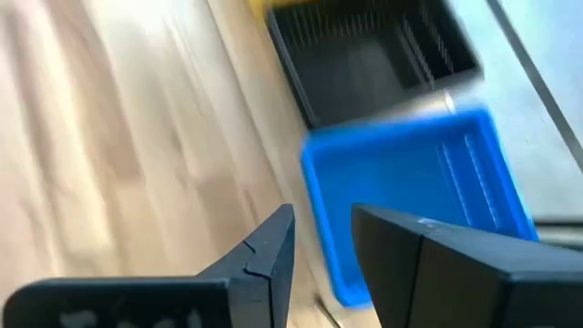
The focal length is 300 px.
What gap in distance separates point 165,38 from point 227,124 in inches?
4.51

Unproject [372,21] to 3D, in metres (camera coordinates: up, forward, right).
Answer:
(0.161, 0.330, 0.083)

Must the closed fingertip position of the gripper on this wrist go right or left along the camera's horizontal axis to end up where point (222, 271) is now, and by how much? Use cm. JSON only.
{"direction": "left", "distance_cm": 2.6}

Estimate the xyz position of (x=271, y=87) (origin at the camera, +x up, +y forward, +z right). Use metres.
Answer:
(0.084, 0.321, -0.030)

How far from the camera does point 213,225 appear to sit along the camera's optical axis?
0.29 meters

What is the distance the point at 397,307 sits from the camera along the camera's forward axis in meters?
0.07

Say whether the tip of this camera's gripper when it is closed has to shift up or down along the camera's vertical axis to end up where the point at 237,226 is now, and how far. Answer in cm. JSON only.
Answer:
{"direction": "down", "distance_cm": 4.2}

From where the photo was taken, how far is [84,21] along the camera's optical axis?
0.30 meters

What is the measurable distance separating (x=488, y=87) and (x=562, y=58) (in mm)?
521

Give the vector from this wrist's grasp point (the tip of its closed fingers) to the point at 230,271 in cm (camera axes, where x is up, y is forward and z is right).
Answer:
(-0.3, -5.1, -2.4)

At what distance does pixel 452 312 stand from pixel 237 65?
0.31 metres

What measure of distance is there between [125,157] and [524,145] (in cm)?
166.9

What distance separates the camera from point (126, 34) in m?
0.31

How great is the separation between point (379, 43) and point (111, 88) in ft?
0.94

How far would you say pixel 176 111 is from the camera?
29.9 centimetres

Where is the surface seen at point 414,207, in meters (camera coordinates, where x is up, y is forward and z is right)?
(-0.039, 0.275, 0.108)

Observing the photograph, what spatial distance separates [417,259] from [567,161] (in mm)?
1878

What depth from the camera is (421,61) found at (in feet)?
1.09

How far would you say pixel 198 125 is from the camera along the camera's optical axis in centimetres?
30.1

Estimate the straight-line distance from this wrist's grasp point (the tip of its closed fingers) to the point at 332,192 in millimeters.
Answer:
177

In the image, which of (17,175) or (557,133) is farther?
(557,133)

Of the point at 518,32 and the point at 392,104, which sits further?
the point at 518,32

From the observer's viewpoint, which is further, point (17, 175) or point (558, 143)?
point (558, 143)

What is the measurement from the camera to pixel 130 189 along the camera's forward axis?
27.9 centimetres

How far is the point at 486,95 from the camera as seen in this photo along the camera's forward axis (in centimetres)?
140.5
